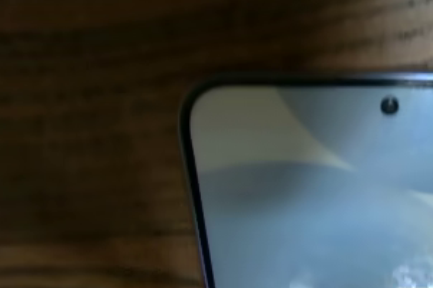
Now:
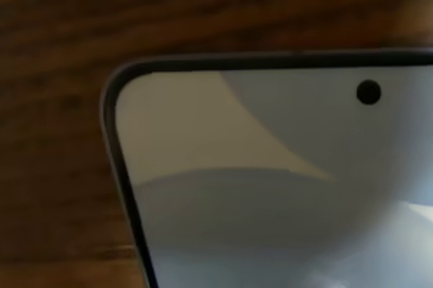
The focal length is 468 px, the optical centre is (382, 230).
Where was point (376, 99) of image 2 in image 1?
[395, 110]
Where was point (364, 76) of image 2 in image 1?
[387, 93]
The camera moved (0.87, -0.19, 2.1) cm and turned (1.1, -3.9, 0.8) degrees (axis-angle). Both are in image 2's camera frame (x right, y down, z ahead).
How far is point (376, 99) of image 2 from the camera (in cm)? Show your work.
In image 1: (395, 110)
Lens distortion: small
Without the rotation = (395, 110) rotated by (-1.1, 3.9, -0.8) degrees = (425, 119)
Shift in x = 425 - 376 = 49 px
Pixels from centre = 425 - 382 = 43 px
Depth = (focal length × move right - pixels from centre × move ahead) / shift = (468 × 0.87 - 43 × 2.1) / 49 = (407.16 - 90.3) / 49 = 316.86 / 49 = 6.5 cm
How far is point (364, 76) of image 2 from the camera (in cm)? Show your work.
In image 1: (387, 93)
Lens distortion: small
Without the rotation = (387, 93) rotated by (-1.1, 3.9, -0.8) degrees = (417, 102)
Shift in x = 417 - 364 = 53 px
Pixels from centre = 417 - 382 = 35 px
Depth = (focal length × move right - pixels from centre × move ahead) / shift = (468 × 0.87 - 35 × 2.1) / 53 = (407.16 - 73.5) / 53 = 333.66 / 53 = 6.3 cm
